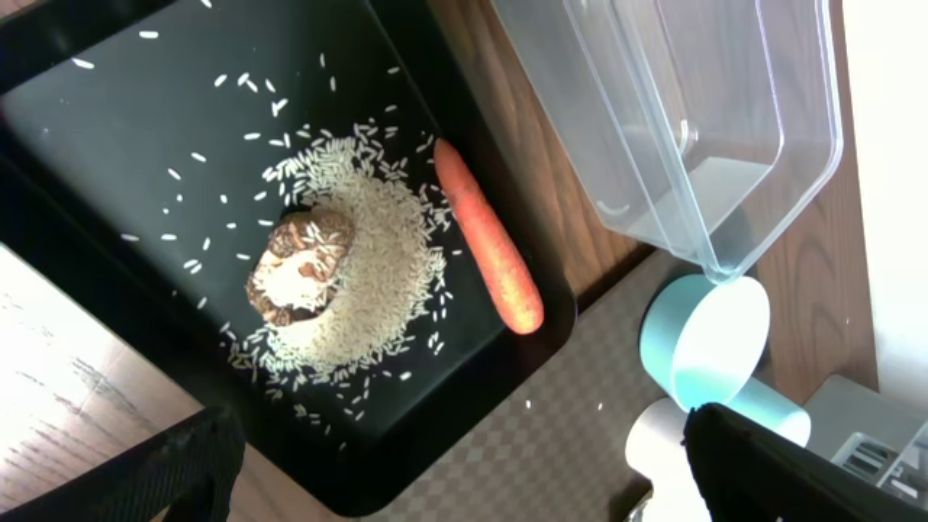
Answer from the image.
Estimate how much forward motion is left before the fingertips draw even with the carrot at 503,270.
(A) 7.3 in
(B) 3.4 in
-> (A)
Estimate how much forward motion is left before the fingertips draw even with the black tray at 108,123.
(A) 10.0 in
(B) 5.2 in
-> (B)
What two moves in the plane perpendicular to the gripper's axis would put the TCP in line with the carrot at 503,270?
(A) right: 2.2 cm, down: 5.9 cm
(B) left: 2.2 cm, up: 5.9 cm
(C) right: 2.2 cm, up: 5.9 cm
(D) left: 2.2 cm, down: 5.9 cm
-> (A)
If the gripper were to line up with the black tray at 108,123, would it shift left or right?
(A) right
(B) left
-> (B)
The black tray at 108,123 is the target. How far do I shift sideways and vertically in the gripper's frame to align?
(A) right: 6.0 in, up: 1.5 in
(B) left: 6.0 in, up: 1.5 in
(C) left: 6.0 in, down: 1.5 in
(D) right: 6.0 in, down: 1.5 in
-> (B)
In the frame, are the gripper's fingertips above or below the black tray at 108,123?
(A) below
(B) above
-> (A)
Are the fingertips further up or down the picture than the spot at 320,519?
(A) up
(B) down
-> (A)
